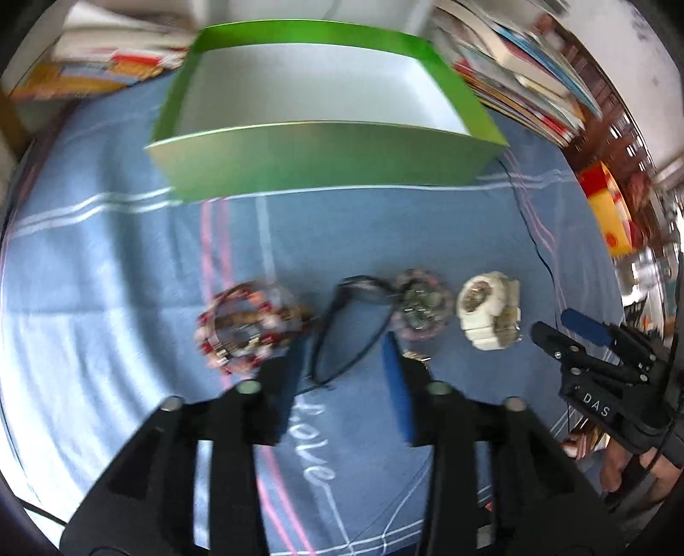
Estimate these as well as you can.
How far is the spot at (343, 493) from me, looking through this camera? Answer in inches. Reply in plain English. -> The camera sees the spot at (343, 493) at a depth of 5.5 in.
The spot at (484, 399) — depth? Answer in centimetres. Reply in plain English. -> Relative to the camera, the spot at (484, 399) sits at a depth of 18.3 cm.
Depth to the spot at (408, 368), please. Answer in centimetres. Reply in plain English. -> The z-distance from the camera to the spot at (408, 368) is 9.1 cm.
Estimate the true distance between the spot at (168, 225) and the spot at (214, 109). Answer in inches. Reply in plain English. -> As the crow flies, the spot at (168, 225) to the spot at (214, 109) is 5.3 in.
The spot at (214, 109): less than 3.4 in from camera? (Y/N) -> N.
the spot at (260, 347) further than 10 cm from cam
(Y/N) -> Y.
